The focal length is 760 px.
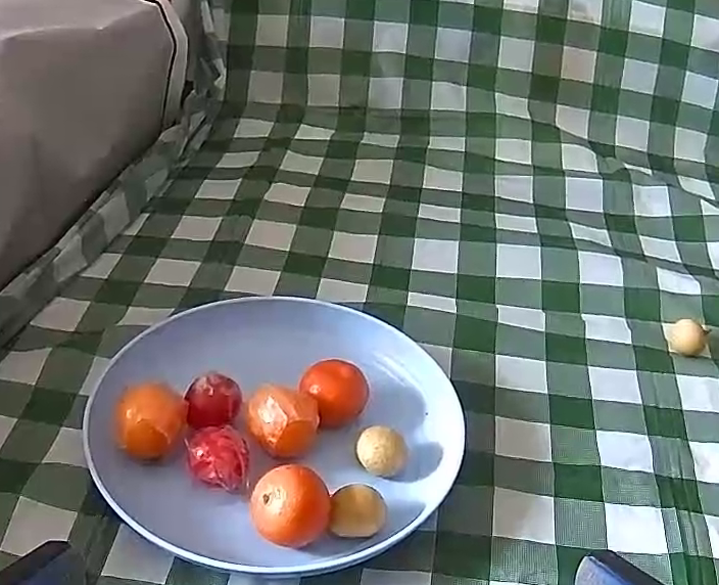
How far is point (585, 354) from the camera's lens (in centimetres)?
48.4

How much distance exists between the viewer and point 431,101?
712 mm

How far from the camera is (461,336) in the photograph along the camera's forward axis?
492 mm

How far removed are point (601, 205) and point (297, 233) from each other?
0.26 m

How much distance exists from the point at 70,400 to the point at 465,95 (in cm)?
46.9

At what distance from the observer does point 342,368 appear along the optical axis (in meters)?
0.41

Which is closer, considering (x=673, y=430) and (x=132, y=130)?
(x=673, y=430)

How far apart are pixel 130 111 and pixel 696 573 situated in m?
0.51

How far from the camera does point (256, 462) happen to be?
1.258 ft

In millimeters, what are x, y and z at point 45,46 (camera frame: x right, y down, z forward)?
(-221, -180, 495)

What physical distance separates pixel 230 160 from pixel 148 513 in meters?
0.39

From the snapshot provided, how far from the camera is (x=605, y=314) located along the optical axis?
521mm

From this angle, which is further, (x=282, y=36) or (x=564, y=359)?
(x=282, y=36)

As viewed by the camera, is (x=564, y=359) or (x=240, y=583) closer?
(x=240, y=583)

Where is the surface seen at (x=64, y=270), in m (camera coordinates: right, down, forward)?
(-0.203, -0.018, 0.503)

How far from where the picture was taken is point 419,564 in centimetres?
34.5

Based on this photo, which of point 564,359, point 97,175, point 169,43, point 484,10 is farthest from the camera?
point 484,10

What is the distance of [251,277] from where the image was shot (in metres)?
0.53

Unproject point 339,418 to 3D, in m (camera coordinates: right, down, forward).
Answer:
(-0.011, 0.067, 0.405)

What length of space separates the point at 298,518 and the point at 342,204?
0.33m

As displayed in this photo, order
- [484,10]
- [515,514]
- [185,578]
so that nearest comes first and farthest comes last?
[185,578]
[515,514]
[484,10]

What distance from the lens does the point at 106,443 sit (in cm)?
36.7

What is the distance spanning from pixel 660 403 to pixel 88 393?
1.142ft
